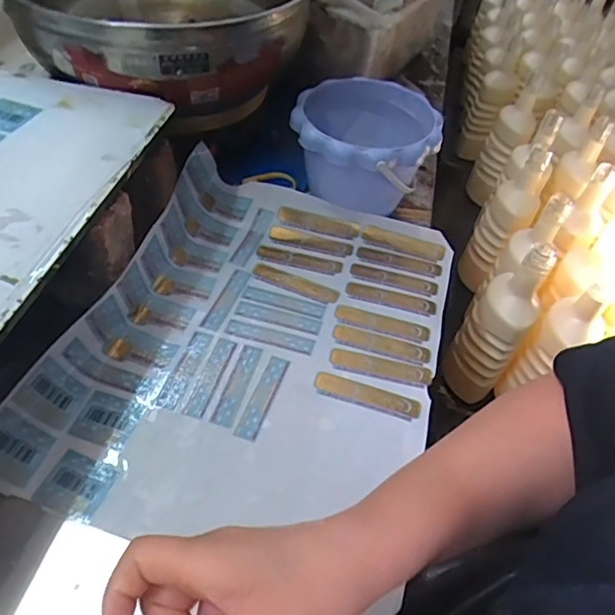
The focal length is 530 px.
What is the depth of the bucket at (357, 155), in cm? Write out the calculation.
Edge pixels: (289, 123), (443, 123)
True span ≈ 17.6 cm
Span in the image = 443 - 289 = 154 px
Distance from the camera = focal length * true span / span in the image = 530 * 17.6 / 154 = 60.6 cm
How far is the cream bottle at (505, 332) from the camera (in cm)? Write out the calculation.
Edge pixels: (547, 243), (453, 394)
True span ≈ 23.6 cm
Span in the image = sqrt((547 - 453)^2 + (394 - 243)^2) = 178 px
Distance from the camera = focal length * true span / span in the image = 530 * 23.6 / 178 = 70.3 cm
